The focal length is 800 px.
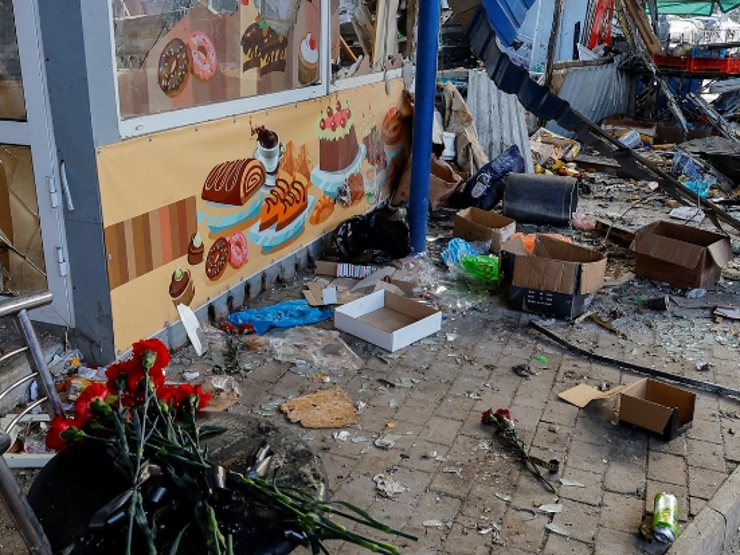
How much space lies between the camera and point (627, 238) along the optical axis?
22.9 ft

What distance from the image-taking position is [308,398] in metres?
3.97

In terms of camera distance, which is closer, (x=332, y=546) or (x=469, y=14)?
(x=332, y=546)

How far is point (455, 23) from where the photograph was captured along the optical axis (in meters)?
15.5

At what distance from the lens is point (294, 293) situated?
5537mm

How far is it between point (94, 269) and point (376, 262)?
287 cm

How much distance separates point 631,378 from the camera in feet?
14.3

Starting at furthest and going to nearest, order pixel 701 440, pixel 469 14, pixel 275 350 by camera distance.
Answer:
pixel 469 14, pixel 275 350, pixel 701 440

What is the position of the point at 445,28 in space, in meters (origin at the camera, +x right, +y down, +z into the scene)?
(1.45, -4.78, 15.48)

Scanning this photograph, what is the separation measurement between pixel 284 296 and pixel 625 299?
238cm

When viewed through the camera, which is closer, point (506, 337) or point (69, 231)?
point (69, 231)

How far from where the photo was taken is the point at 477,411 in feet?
12.9

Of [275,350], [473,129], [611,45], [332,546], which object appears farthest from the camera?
[611,45]

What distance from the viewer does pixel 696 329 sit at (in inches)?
200

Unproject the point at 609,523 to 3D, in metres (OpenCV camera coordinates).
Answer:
(0.91, 0.93, 3.06)

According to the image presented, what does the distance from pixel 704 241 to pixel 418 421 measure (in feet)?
10.6

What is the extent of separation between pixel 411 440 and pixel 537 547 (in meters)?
0.86

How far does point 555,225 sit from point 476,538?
507 cm

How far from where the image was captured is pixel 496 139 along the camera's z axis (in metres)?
9.60

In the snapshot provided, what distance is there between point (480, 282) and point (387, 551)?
4.24 metres

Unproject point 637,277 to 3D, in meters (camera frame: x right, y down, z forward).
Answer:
(2.02, 0.00, 6.08)

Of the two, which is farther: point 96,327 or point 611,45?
point 611,45

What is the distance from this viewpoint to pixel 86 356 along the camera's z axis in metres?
4.05
